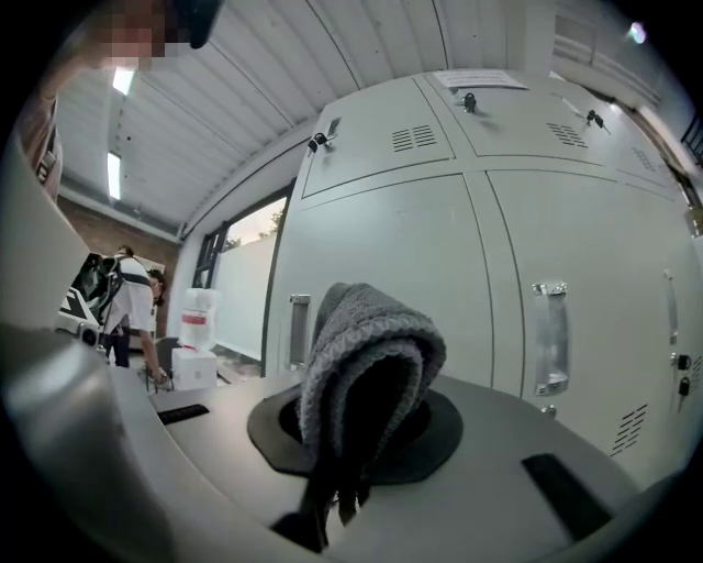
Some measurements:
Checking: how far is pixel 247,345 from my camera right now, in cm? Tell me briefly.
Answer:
Along the camera's viewing axis, pixel 247,345 is 142.4 centimetres out.
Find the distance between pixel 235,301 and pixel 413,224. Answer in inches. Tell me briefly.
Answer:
The actual distance between pixel 235,301 and pixel 413,224 is close to 83.7 inches.
